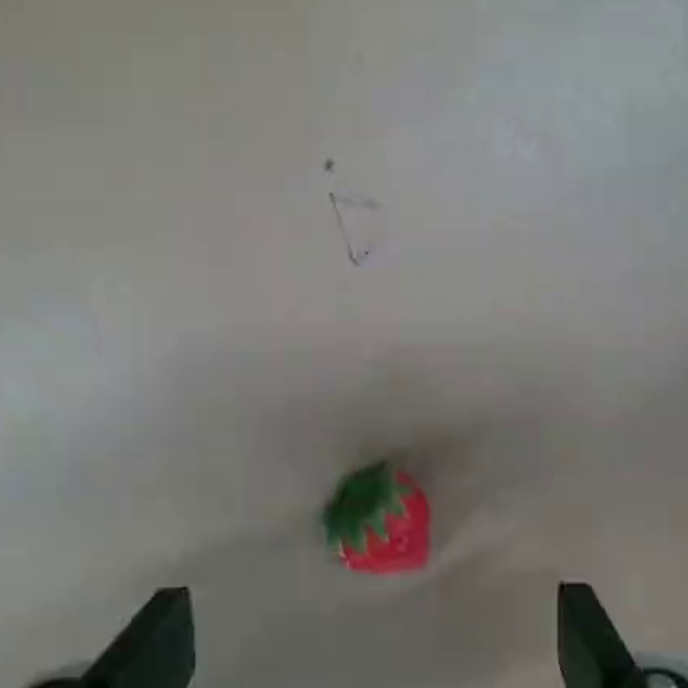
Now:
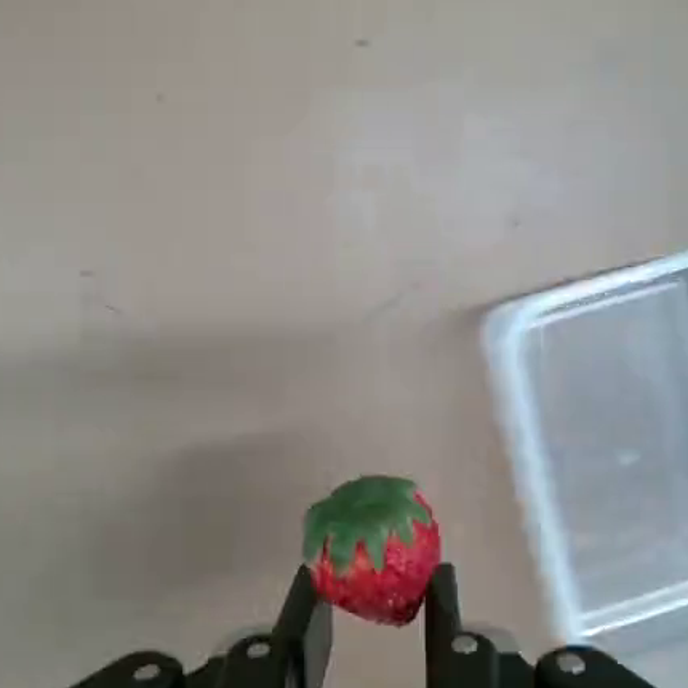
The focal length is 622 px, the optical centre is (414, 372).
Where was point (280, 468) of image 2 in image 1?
[687, 370]
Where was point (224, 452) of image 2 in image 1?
[600, 369]
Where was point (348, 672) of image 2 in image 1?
out of view
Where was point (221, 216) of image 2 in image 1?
[513, 13]
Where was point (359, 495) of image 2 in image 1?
moved
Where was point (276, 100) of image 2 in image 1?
out of view
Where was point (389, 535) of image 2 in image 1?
moved
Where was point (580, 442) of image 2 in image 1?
out of view
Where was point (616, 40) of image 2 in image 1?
out of view
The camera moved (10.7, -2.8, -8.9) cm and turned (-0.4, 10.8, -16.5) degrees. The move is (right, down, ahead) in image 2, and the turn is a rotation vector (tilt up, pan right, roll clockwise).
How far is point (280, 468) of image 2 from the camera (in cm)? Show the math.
Match in image 1: (687, 370)
Lens distortion: small
Corrected for the turn = (687, 370) rotated by (0.4, -10.8, 16.5) degrees = (549, 423)
Shift in x = 549 − 280 = 269 px
Pixels from centre = 549 − 414 = 135 px
Depth = (focal length × move right − pixels from centre × move ahead) / shift = (622 × 10.7 − 135 × (-8.9)) / 269 = (6655.4 − (-1201.5)) / 269 = 7856.9 / 269 = 29.2 cm
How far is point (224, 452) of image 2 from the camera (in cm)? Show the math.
Match in image 1: (600, 369)
Lens distortion: small
Corrected for the turn = (600, 369) rotated by (0.4, -10.8, 16.5) degrees = (473, 399)
Shift in x = 473 − 224 = 249 px
Pixels from centre = 473 − 414 = 59 px
Depth = (focal length × move right − pixels from centre × move ahead) / shift = (622 × 10.7 − 59 × (-8.9)) / 249 = (6655.4 − (-525.1)) / 249 = 7180.5 / 249 = 28.8 cm
